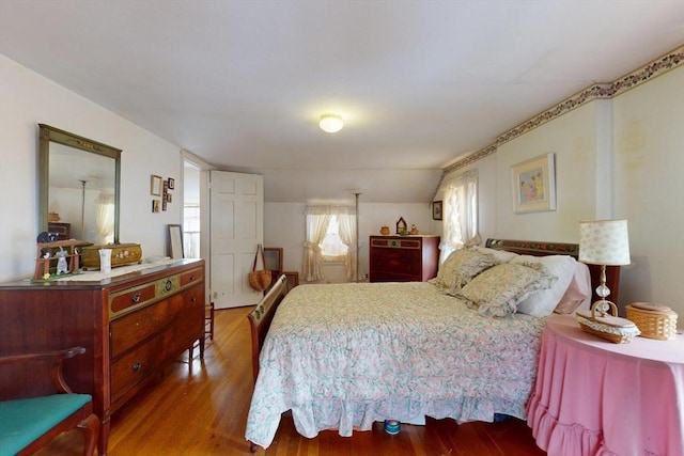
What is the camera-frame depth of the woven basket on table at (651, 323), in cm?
140.1
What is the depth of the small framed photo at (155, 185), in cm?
300.2
